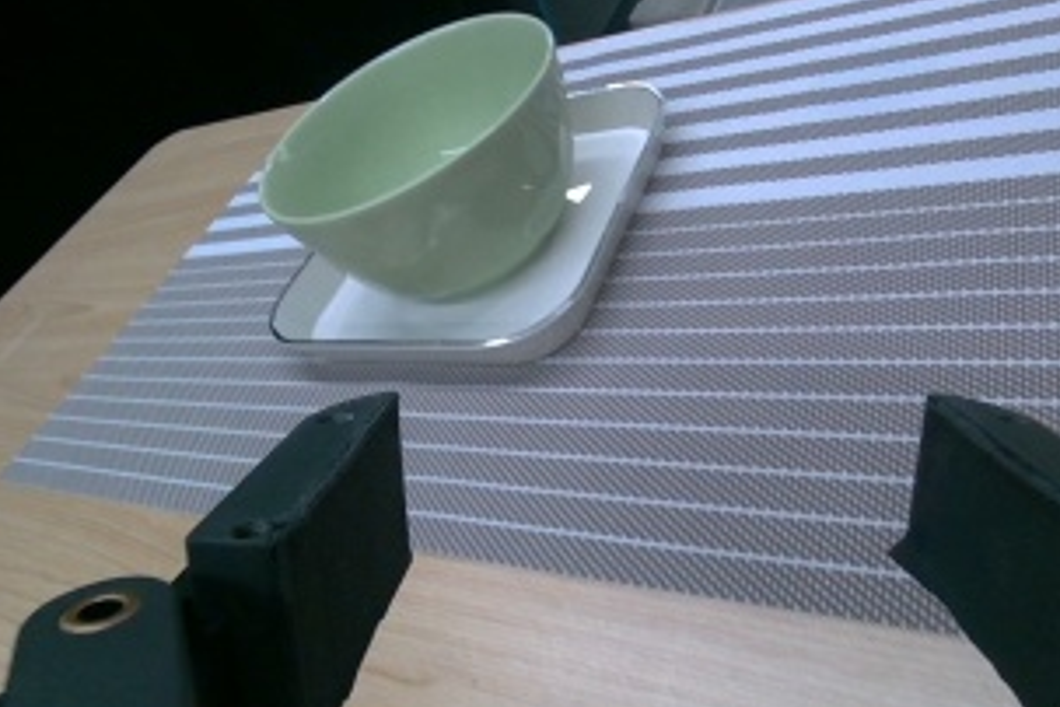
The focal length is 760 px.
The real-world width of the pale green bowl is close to 102 mm.
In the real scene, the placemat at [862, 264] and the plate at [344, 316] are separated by 212 mm, point to point.
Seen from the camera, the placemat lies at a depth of 239 mm.
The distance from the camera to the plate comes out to 328 mm.
